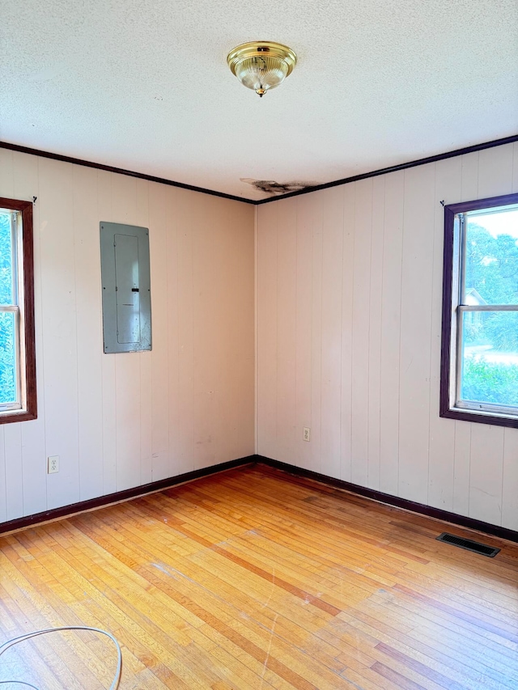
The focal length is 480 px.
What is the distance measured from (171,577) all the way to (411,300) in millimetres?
2501

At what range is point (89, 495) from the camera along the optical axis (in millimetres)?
3691

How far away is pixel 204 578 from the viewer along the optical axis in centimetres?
272

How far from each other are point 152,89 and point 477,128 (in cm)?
194

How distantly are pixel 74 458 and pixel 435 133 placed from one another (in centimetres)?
336

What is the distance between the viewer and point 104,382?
3.76 metres

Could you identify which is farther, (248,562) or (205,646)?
(248,562)

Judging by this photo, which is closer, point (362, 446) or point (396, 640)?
point (396, 640)

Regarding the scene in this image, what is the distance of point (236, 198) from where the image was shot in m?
4.64

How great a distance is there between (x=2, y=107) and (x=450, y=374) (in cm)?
324

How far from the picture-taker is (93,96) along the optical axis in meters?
2.50

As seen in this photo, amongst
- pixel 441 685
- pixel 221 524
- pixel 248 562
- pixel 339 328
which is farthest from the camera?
pixel 339 328

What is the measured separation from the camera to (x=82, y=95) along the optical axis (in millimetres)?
2482

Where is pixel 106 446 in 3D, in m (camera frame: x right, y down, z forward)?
(-1.20, 0.80, 3.78)

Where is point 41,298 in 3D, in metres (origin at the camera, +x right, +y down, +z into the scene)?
(-1.54, -0.33, 3.40)

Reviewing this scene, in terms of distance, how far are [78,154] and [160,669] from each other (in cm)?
317

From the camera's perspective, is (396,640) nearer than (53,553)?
Yes

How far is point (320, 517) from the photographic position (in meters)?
3.57

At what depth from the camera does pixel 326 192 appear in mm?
4176

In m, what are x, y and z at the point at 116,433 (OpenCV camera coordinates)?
(-1.13, 0.70, 3.83)

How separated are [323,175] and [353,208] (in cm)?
36

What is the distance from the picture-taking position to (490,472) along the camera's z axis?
3232mm

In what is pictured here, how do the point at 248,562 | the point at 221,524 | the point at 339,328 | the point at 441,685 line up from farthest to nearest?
the point at 339,328 > the point at 221,524 > the point at 248,562 > the point at 441,685
